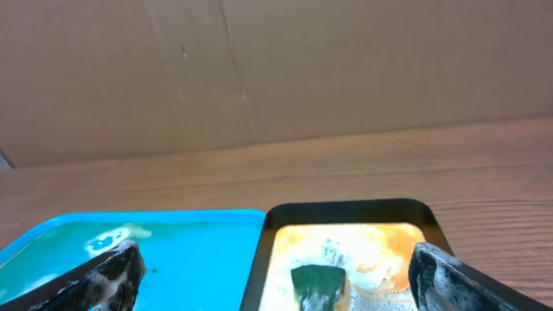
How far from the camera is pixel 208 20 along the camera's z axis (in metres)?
0.54

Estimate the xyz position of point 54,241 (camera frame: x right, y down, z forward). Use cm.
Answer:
(-34.4, 13.7, 43.5)

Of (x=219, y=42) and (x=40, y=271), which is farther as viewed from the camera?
(x=219, y=42)

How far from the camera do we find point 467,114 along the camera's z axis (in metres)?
0.55

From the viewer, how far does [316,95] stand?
581 mm

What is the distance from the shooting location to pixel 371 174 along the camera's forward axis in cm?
46.4

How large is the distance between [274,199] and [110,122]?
0.49 m

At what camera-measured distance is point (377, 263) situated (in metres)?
0.29

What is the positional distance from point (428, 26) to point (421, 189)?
0.30m

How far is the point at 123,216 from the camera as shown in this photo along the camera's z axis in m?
0.45

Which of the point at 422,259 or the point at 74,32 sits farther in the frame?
the point at 74,32

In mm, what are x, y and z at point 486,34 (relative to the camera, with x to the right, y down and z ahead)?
(371, -209, 483)

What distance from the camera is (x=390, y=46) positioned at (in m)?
0.52

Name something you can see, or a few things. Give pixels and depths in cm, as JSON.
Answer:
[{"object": "cardboard wall", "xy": [276, 69], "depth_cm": 56.6}]

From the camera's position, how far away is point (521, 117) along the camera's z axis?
1.782 ft

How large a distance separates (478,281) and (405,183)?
15.13 inches

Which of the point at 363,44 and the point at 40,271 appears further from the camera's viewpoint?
the point at 363,44

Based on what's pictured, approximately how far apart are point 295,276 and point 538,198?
326 mm
